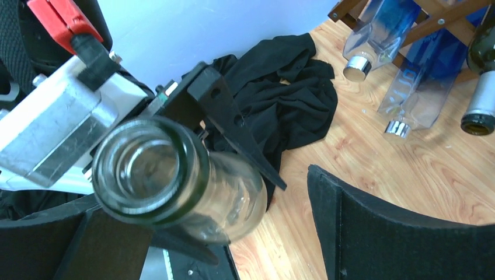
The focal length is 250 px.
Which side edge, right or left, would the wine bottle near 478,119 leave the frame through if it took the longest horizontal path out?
left
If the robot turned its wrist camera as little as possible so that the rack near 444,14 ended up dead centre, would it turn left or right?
right
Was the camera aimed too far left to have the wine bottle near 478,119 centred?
yes
